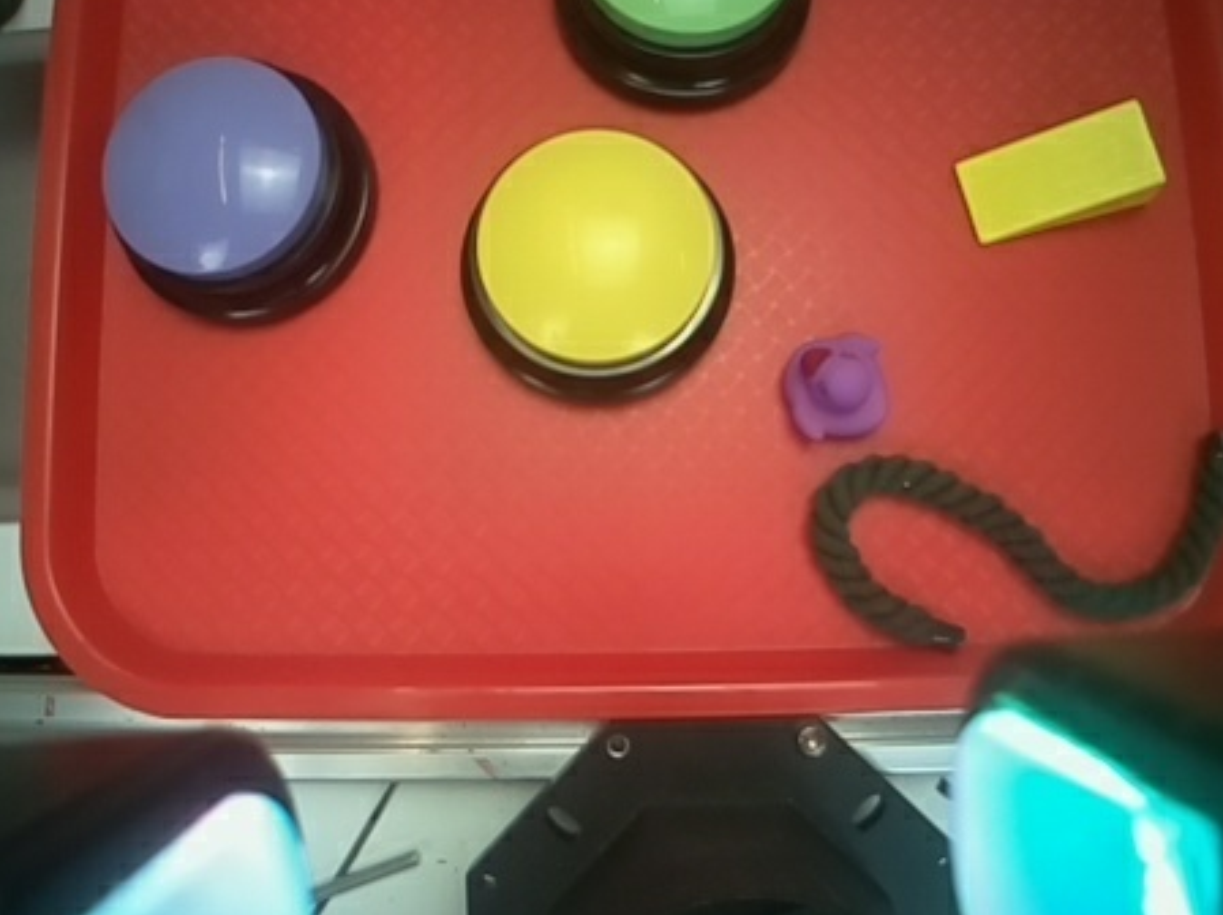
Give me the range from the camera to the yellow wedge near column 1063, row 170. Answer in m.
about 0.294 m
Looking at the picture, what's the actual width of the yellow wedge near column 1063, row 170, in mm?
about 32 mm
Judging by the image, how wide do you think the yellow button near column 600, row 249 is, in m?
about 0.079 m
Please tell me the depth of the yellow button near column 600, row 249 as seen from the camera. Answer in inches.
about 10.5 in
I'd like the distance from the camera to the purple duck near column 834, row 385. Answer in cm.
about 27.6 cm
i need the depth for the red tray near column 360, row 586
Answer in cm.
about 29.1 cm
